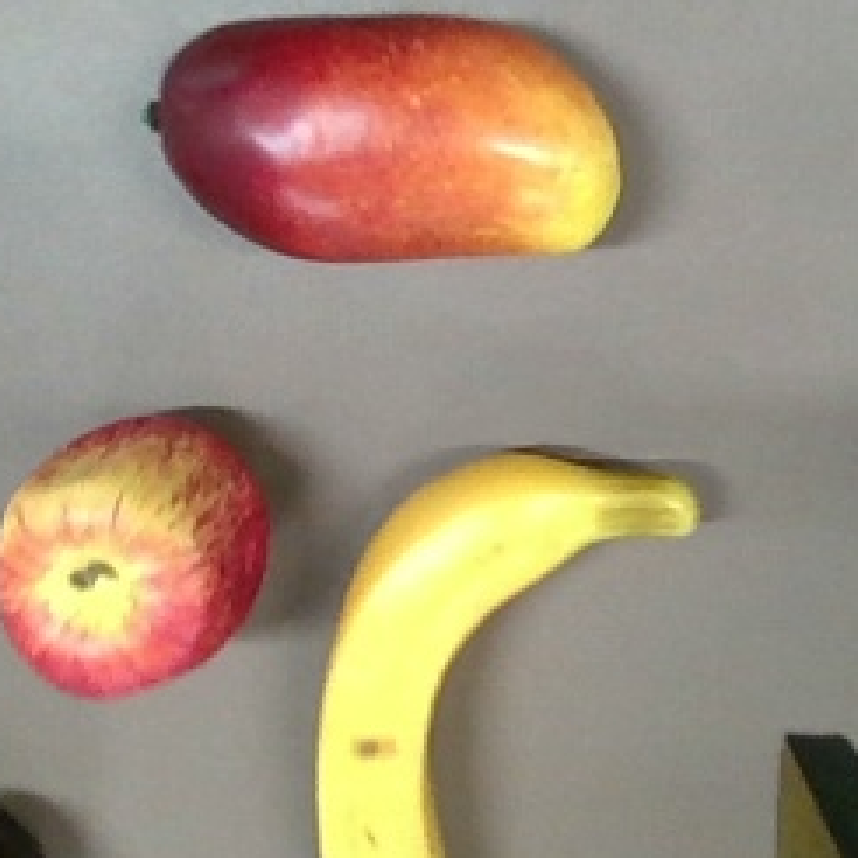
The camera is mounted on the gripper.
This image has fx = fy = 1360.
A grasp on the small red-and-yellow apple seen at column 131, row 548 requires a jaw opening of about 76 millimetres.
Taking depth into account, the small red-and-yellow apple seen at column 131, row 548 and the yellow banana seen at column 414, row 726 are 93 millimetres apart.
